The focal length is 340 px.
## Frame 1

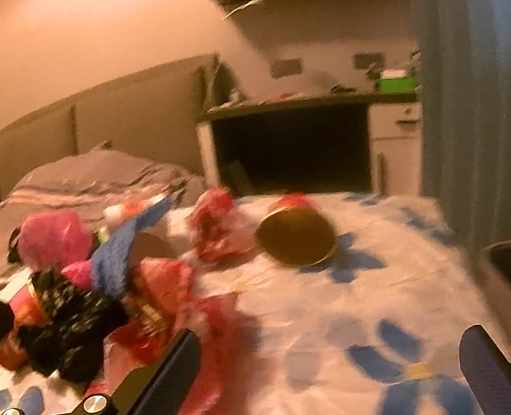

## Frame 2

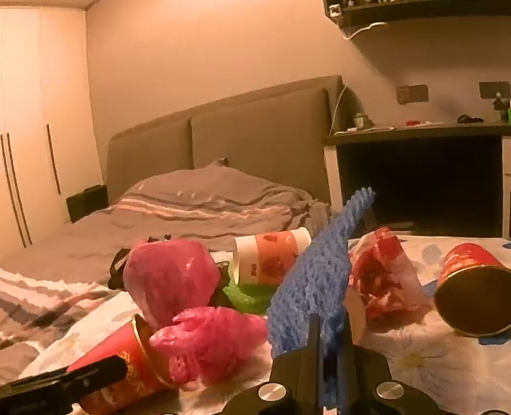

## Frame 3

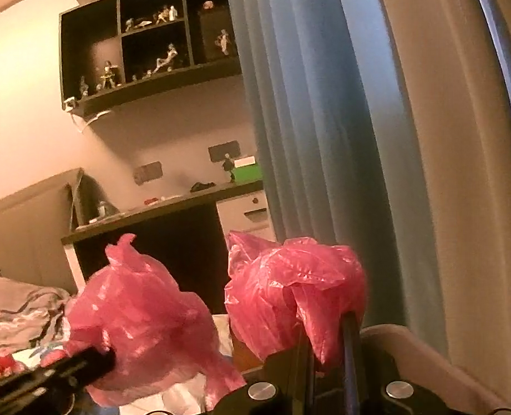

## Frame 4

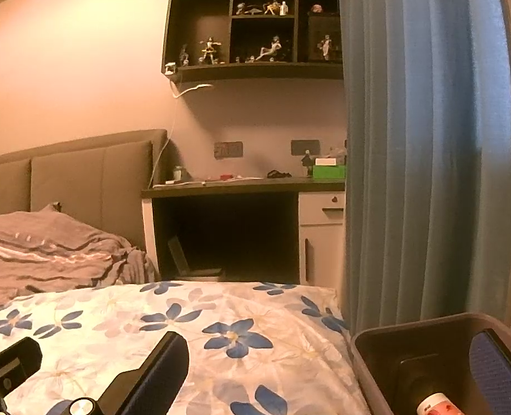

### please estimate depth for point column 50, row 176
Close to 1838 millimetres.

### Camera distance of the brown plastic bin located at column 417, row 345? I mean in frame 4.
Somewhere near 443 millimetres.

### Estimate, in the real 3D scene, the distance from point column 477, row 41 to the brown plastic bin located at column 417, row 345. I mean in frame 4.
About 621 millimetres, straight-line.

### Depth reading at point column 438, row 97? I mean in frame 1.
1014 millimetres from the camera.

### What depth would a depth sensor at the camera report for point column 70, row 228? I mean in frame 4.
Approximately 1638 millimetres.

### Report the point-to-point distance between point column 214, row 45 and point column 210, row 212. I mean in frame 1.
The distance is about 1752 millimetres.

